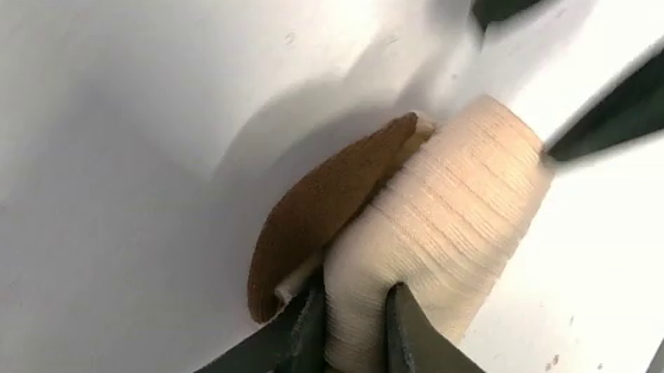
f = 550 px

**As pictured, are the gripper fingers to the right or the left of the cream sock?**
left

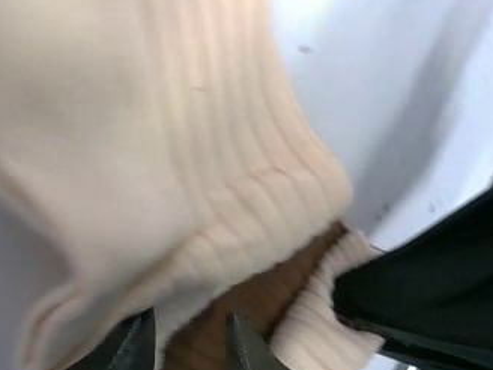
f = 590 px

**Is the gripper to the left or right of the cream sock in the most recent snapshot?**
right

